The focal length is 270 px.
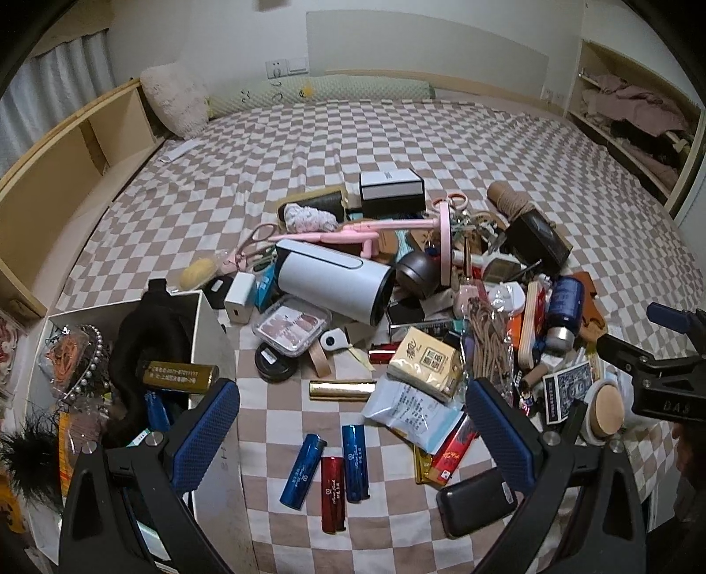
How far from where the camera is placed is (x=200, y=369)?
16.4 centimetres

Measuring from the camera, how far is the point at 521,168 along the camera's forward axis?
21.41 inches

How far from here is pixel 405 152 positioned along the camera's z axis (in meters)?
0.555

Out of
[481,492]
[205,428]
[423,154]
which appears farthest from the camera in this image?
[423,154]

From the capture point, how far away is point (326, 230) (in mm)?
384

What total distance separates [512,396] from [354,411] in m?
0.171

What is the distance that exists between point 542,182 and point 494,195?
9.98 inches

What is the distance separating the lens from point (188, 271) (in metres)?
0.321

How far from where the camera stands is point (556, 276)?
309 mm

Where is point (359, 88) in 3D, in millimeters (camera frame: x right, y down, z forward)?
(34, -799, 778)

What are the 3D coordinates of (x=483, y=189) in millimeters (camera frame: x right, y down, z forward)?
(275, -236, 479)

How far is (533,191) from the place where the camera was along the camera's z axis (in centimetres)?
49.1

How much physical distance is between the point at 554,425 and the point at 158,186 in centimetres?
87.1

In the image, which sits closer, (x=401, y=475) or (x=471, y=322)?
(x=401, y=475)

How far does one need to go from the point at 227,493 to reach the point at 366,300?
0.223 metres

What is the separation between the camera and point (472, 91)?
0.866m

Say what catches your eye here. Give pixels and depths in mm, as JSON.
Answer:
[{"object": "white cylinder", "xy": [333, 287], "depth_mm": 272}, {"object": "white container box", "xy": [211, 326], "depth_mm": 235}, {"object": "gold tube", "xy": [341, 390], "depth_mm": 274}, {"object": "checked bedspread", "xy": [396, 133], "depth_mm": 625}, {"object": "yellow packet", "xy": [426, 361], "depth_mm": 259}, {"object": "black case", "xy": [478, 494], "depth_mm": 190}]

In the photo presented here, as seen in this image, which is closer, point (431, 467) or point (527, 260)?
point (431, 467)
